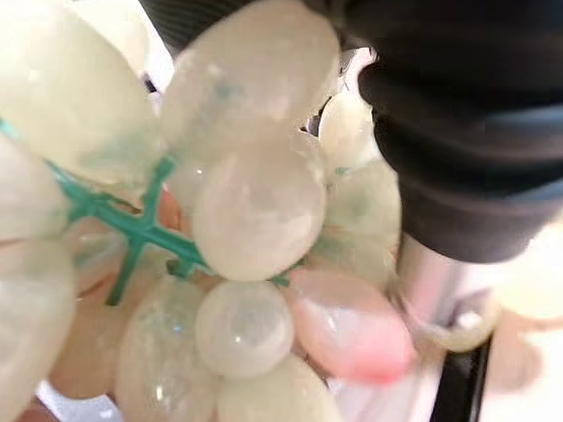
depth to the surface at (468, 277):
76 mm.
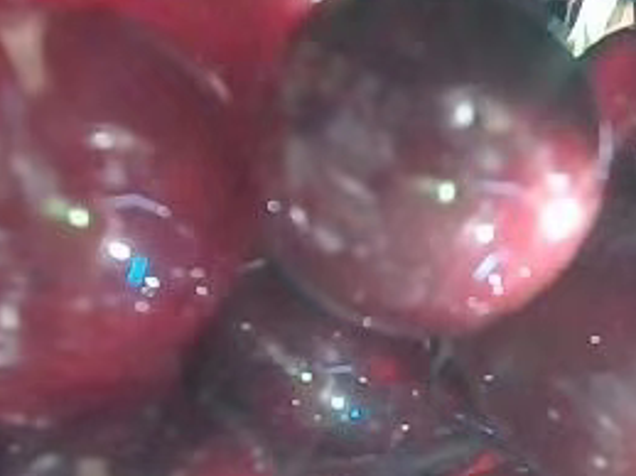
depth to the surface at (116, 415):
64 mm.
